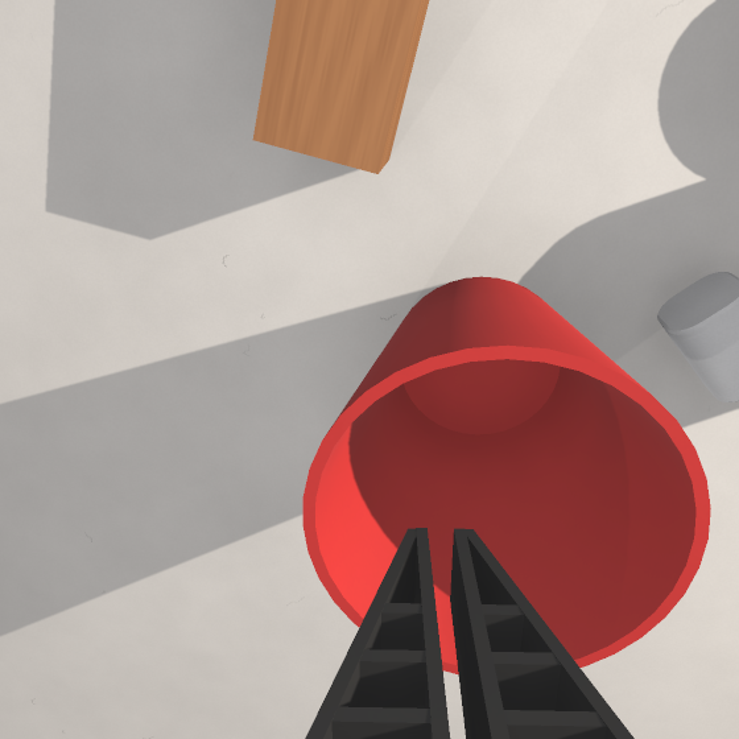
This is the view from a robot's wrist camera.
Less than 39 cm from the camera: is that where the spot at pixel 310,441 is? (Y/N) Y
From this vantage point, how far off is the block at pixel 338,78? Report lengths in centimetres. Reply in plain English. From the lens, the block at pixel 338,78 is about 17.7 cm away.
Quick one: depth of the cup at pixel 511,471? Report lengths in centimetres. Reply in plain English. The cup at pixel 511,471 lies at roughly 23.2 cm from the camera.
How far are the cup at pixel 511,471 and the block at pixel 338,78 from each other? Report lengths in centimetres. Reply in plain English. The cup at pixel 511,471 and the block at pixel 338,78 are 13.9 cm apart.
Camera-to-plug at pixel 707,331 range? Report lengths in centimetres. Reply in plain English. Seen from the camera, the plug at pixel 707,331 lies at a depth of 20.4 cm.
How far from the camera would you say the spot at pixel 277,106 is? Report lengths in centimetres. Reply in plain English. The spot at pixel 277,106 sits 18.1 cm from the camera.
For the log: distance between the plug at pixel 707,331 and the spot at pixel 492,287? Report lengths in centimetres. Reply in plain English. The plug at pixel 707,331 and the spot at pixel 492,287 sit about 6.7 cm from each other.
Work out how far the spot at pixel 149,115 is from the spot at pixel 310,441. Report lengths in centimetres. Reply in plain English. As the crow flies, the spot at pixel 149,115 to the spot at pixel 310,441 is 13.3 cm.
